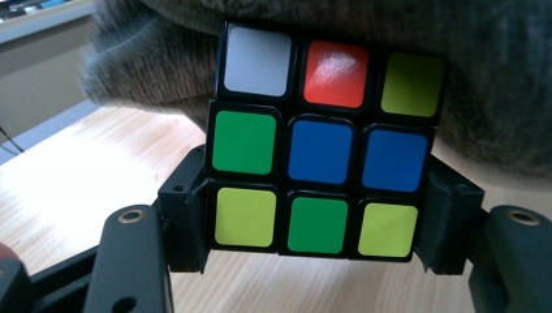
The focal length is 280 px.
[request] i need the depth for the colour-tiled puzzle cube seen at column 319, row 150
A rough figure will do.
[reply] approx. 0.08 m
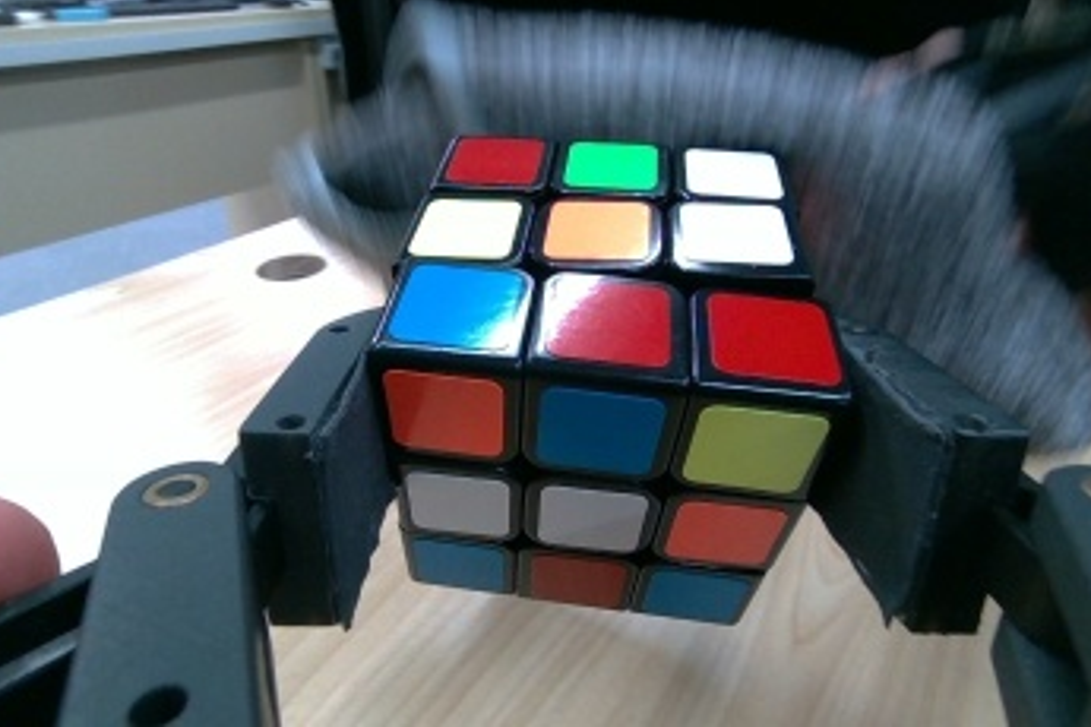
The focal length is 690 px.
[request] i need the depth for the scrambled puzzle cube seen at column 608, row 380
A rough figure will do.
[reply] approx. 0.08 m
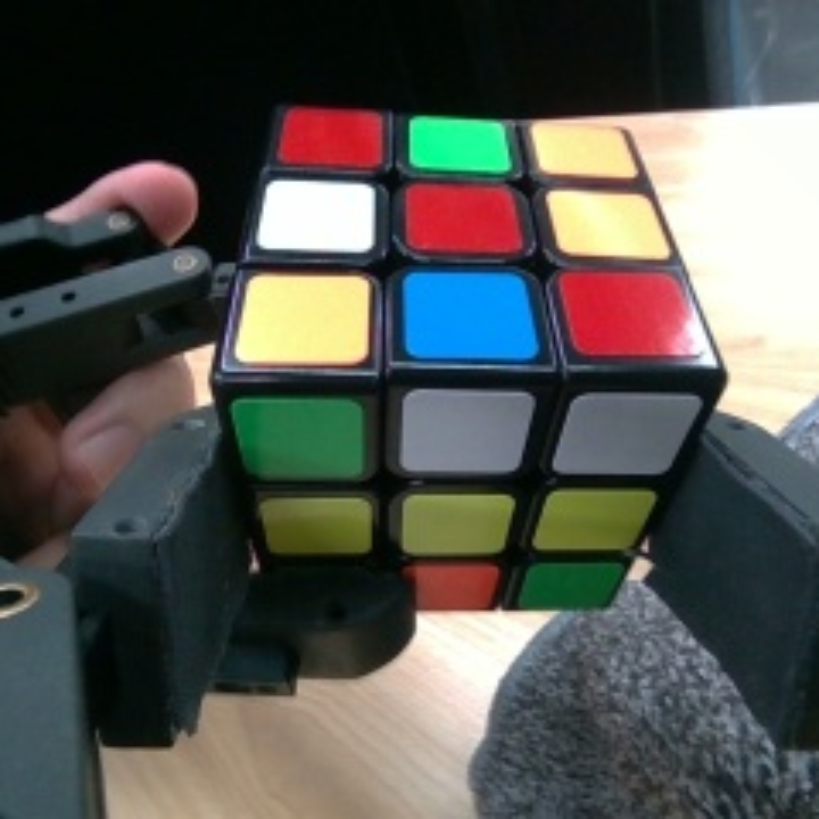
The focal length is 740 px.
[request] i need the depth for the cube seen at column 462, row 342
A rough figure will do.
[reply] approx. 0.08 m
